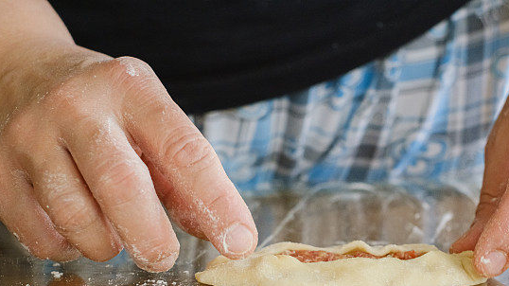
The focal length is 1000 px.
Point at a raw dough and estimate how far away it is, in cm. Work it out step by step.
Pixel: (343, 272)
Edge pixels: (199, 275), (477, 272)
Size in pixels = √((477 - 199)² + (275 - 272)²) = 278 px
True size ≈ 13.5 cm
Depth = focal length × true size / size in pixels = 1000 × 13.5 / 278 = 48.6 cm
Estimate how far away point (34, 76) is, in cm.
46.3
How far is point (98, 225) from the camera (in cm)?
46.3
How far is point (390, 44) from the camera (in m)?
0.633
